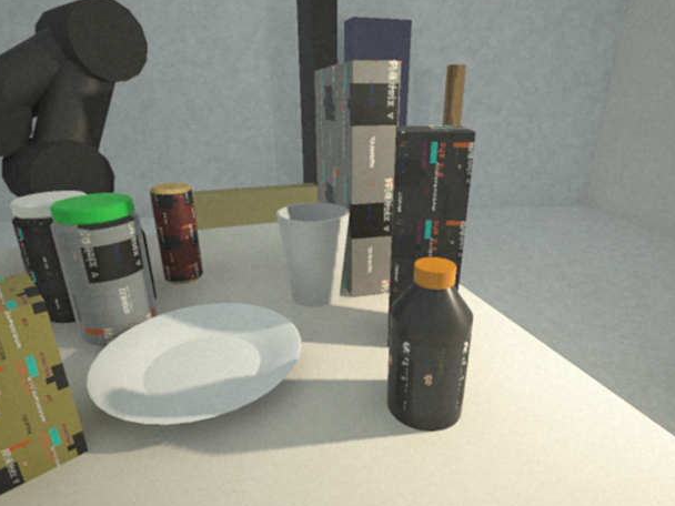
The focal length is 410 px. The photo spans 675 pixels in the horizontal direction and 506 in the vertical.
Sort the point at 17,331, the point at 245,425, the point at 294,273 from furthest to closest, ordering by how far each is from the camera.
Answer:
the point at 294,273, the point at 245,425, the point at 17,331

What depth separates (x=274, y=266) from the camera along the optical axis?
2.086ft

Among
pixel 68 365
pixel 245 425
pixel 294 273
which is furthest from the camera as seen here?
pixel 294 273

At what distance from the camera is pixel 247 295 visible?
0.545m

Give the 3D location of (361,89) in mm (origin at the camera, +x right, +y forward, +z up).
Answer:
(26, 448, 178)

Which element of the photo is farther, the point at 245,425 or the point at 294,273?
the point at 294,273

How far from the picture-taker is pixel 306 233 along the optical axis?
0.468 metres

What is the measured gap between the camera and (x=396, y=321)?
0.308 meters

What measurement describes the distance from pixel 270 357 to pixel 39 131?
1.553 feet

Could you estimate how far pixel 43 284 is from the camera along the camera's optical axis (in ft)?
1.504

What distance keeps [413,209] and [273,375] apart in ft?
0.638

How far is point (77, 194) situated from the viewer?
1.557ft

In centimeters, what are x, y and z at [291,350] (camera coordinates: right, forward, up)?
(-4.4, 39.5, -9.3)

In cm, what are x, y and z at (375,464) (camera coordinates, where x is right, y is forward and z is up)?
(2.8, 29.5, -15.2)

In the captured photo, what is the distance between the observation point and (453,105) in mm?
2043

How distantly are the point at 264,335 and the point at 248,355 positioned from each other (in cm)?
3.0

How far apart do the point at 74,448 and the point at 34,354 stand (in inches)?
3.30

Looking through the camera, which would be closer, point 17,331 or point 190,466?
point 17,331

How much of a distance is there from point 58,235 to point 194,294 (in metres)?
0.189

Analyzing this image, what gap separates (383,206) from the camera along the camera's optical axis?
0.502 m

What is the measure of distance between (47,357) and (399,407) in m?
0.253

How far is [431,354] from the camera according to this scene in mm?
298

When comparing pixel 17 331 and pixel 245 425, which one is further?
pixel 245 425
